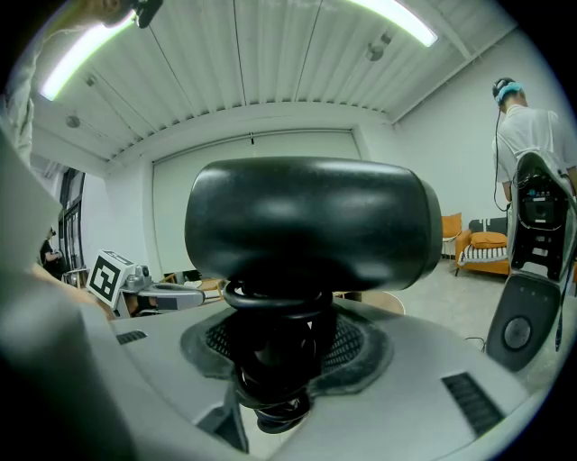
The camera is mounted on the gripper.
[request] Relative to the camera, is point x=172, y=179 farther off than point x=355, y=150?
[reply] no
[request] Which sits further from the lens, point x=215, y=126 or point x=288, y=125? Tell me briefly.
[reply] Looks like point x=288, y=125.
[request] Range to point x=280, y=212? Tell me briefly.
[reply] 0.06 m or so.
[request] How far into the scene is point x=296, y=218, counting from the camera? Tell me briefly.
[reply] Approximately 0.06 m.
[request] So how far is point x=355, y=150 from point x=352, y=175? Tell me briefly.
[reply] It's about 2.65 m.
